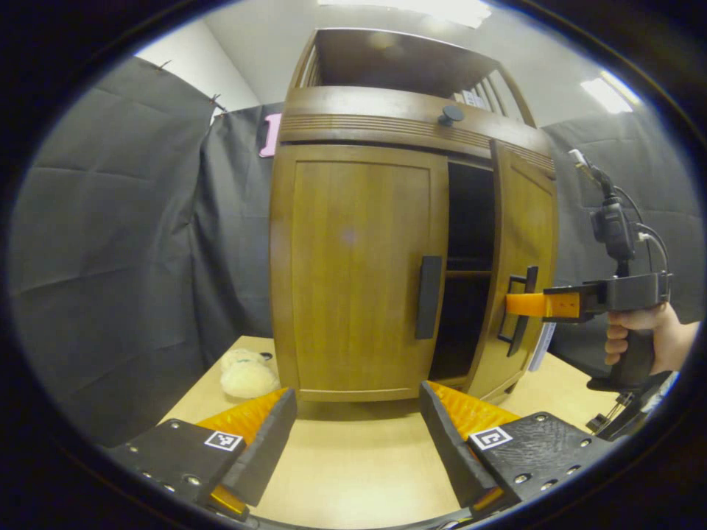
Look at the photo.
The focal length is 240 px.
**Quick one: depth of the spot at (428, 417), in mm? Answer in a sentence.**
The depth of the spot at (428, 417) is 102 mm.

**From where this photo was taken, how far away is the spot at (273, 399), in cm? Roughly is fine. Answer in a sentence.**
The estimated depth of the spot at (273, 399) from the camera is 11 cm.

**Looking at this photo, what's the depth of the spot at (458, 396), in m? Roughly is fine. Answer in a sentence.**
Measured from the camera, the spot at (458, 396) is 0.10 m away.

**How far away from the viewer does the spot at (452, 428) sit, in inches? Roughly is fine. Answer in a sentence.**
The estimated depth of the spot at (452, 428) from the camera is 3 in.

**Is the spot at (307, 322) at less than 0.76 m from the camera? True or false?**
True.

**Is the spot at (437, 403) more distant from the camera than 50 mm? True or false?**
True.

